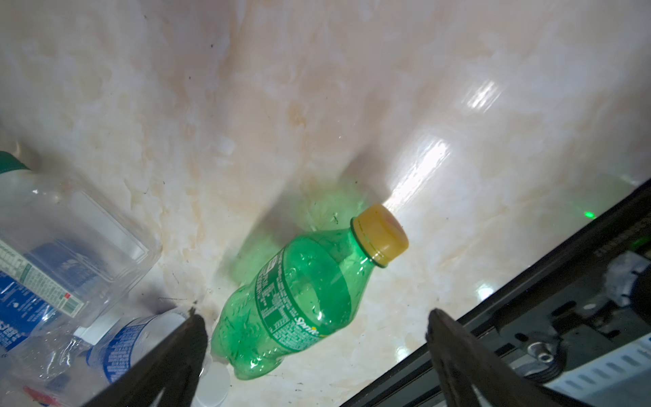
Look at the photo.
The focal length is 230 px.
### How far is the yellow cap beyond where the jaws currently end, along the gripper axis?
3.6 cm.

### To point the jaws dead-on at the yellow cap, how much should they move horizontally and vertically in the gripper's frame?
3.6 cm to the right and 1.5 cm up, then it's aligned.

